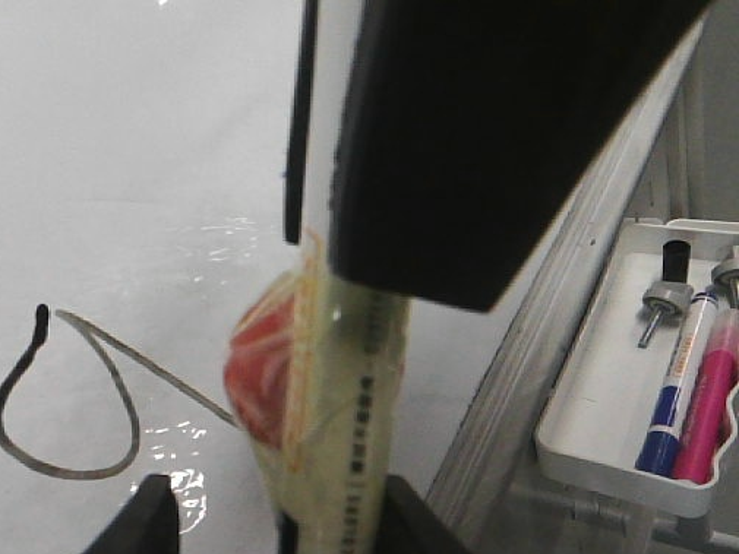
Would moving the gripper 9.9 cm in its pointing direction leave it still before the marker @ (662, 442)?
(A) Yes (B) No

A

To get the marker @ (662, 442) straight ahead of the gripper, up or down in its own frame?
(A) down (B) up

A

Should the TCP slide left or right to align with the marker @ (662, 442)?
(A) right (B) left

A

